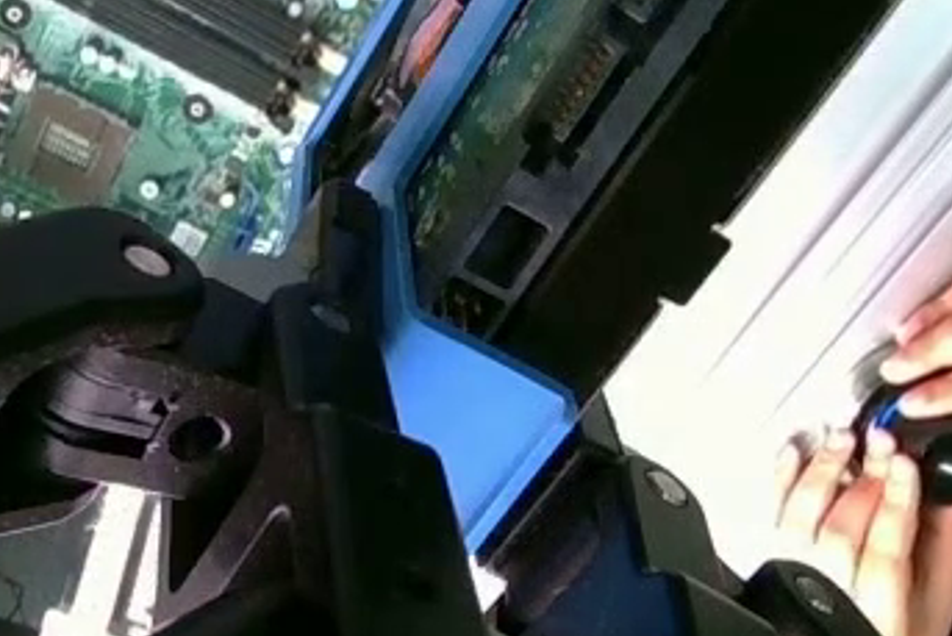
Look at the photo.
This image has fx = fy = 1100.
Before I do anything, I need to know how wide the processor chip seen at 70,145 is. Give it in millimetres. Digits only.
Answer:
41
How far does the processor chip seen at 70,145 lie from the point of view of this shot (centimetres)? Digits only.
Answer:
43.1
